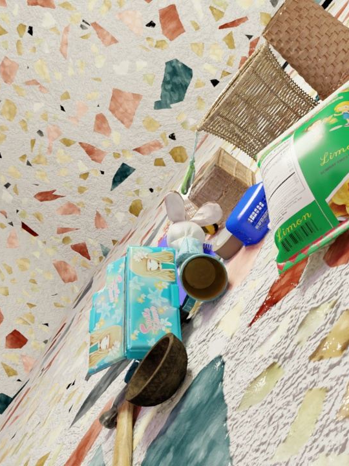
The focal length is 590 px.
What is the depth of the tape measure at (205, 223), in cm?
141.9
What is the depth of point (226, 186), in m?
1.350
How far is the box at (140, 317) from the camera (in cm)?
106.4
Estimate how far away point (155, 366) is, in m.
0.891
